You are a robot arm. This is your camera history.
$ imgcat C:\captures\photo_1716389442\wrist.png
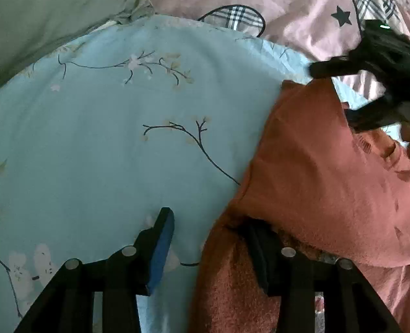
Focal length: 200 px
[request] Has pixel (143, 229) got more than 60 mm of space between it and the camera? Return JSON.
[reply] {"answer": true}
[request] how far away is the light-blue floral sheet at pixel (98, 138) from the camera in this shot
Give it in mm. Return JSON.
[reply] {"answer_mm": 141}
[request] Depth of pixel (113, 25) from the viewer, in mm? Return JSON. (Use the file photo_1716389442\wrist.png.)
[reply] {"answer_mm": 273}
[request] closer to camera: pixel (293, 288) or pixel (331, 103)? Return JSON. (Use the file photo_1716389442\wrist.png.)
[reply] {"answer": "pixel (293, 288)"}
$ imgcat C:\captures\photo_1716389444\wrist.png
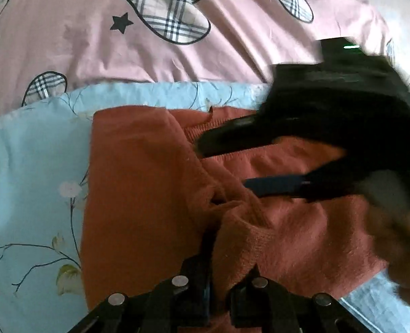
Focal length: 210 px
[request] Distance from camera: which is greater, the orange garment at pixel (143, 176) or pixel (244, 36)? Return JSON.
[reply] {"answer": "pixel (244, 36)"}
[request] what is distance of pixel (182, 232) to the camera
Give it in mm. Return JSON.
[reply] {"answer_mm": 128}
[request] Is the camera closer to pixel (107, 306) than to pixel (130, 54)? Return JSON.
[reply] {"answer": true}
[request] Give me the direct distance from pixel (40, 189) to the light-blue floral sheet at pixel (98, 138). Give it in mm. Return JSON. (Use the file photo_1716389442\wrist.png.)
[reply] {"answer_mm": 62}
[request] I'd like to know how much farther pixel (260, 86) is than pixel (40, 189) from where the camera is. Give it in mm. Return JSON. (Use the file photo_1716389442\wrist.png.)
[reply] {"answer_mm": 138}
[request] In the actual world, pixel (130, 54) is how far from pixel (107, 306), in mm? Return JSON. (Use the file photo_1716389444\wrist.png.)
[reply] {"answer_mm": 424}
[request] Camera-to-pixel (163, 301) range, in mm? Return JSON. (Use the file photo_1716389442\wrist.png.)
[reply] {"answer_mm": 86}
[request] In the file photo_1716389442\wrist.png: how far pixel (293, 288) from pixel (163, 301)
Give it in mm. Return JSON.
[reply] {"answer_mm": 67}
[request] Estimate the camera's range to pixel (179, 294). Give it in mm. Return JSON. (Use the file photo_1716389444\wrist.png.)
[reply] {"answer_mm": 68}
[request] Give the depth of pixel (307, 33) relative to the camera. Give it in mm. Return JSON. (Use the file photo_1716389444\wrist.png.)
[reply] {"answer_mm": 392}
